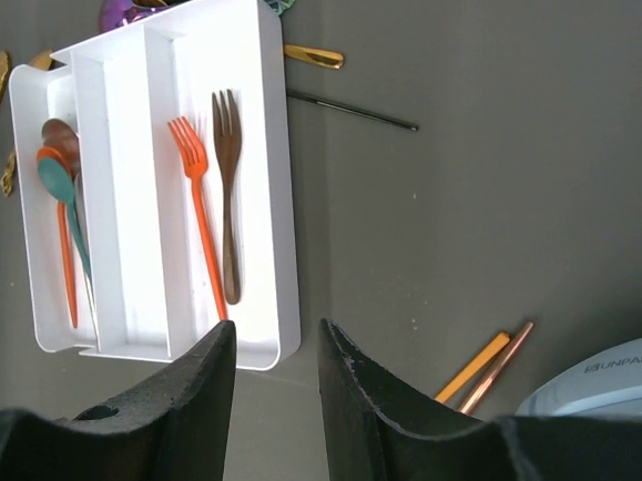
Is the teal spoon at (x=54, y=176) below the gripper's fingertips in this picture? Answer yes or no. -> no
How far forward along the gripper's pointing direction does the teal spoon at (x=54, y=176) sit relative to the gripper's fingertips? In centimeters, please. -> roughly 23.9 centimeters
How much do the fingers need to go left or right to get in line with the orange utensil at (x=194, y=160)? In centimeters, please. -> 7.0 centimeters to the left
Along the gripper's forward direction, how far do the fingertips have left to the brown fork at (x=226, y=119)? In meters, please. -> roughly 0.225 meters
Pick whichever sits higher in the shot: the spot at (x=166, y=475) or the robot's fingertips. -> the robot's fingertips
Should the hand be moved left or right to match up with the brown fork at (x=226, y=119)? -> left
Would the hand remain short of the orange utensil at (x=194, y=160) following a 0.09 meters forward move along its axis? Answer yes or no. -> yes
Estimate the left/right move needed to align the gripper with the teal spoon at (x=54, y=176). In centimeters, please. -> 20.8 centimeters to the left
